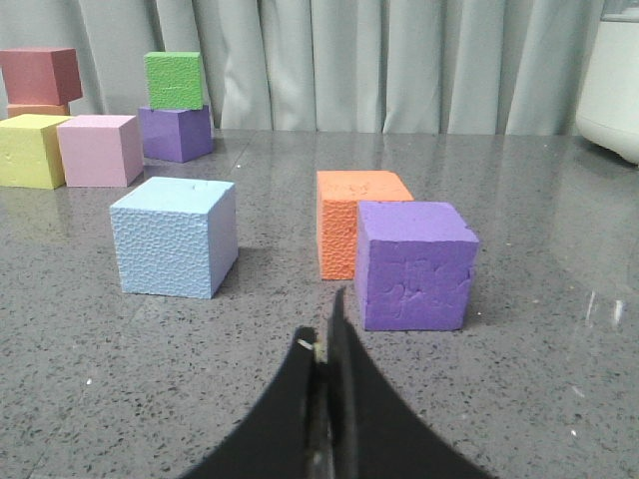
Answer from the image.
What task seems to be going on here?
The gripper seems to be picking up or stacking colored blocks.

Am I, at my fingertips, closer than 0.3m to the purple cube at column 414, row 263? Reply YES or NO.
YES

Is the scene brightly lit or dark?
The scene is fairly brightly and evenly lit.

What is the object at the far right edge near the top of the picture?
It is a white, rounded object that is only partly in view, possibly a container.

